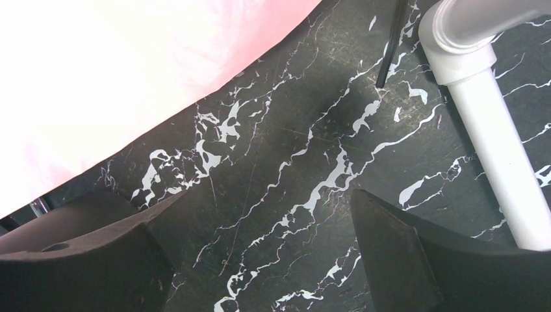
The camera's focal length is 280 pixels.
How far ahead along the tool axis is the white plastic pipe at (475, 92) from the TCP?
61 mm
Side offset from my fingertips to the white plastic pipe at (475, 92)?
134 mm to the right
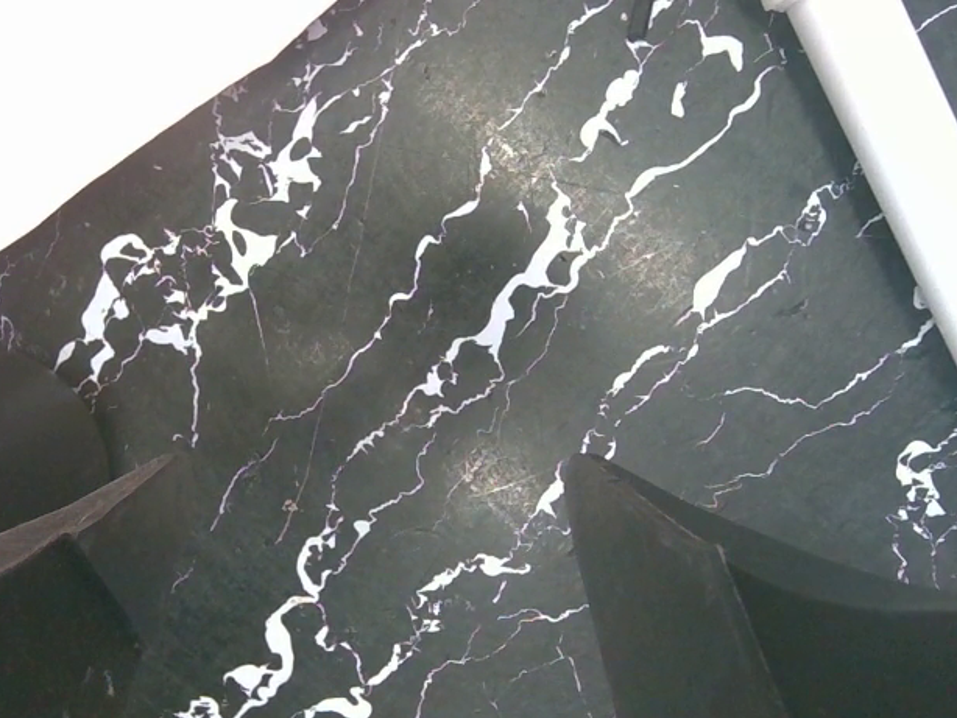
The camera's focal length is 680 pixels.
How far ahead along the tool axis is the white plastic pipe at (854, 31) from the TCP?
120 mm
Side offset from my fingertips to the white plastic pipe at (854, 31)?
147 mm to the right
